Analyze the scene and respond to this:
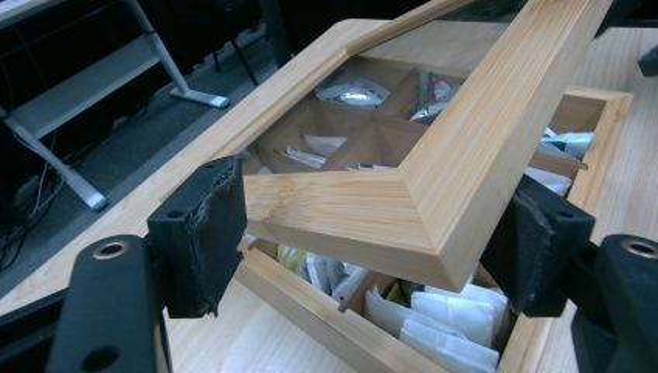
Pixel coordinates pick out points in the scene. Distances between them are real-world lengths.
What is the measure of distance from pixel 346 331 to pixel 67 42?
2069 millimetres

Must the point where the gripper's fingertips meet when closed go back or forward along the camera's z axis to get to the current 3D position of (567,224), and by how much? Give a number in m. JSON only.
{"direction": "back", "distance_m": 0.045}

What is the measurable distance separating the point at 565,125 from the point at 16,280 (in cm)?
176.5

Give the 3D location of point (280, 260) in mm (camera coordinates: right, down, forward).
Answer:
(-31, 47, 217)

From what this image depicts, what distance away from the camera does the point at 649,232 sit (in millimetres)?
229

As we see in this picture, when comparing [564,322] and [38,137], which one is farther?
[38,137]

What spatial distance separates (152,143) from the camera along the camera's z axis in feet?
5.75

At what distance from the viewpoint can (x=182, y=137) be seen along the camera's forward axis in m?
1.73

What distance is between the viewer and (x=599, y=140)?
7.75 inches

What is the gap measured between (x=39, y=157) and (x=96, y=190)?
47.1 centimetres

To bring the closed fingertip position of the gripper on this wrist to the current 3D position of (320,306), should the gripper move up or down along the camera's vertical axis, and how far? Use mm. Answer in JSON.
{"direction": "down", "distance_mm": 57}

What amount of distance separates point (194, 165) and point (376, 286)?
302 millimetres

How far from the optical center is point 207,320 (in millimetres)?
259

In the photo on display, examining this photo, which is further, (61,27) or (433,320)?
(61,27)

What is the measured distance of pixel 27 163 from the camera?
167.4 centimetres

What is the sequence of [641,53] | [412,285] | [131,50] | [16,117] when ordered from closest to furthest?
[412,285] → [641,53] → [16,117] → [131,50]

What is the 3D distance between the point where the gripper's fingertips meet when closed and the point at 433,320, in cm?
8.6

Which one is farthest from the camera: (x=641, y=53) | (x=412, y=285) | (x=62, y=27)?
(x=62, y=27)

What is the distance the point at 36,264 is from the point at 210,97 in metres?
1.09

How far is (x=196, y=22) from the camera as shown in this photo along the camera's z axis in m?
2.14

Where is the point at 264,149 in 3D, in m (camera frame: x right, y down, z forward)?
(-0.051, -0.029, 0.269)

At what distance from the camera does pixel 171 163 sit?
41.6 centimetres

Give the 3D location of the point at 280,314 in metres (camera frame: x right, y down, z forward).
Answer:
(-0.036, 0.094, 0.249)

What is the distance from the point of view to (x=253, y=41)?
235.1 cm

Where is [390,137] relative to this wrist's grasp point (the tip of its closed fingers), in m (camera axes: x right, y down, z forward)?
(0.038, -0.041, 0.153)

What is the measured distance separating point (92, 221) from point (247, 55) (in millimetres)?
1374

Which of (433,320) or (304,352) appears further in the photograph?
(304,352)
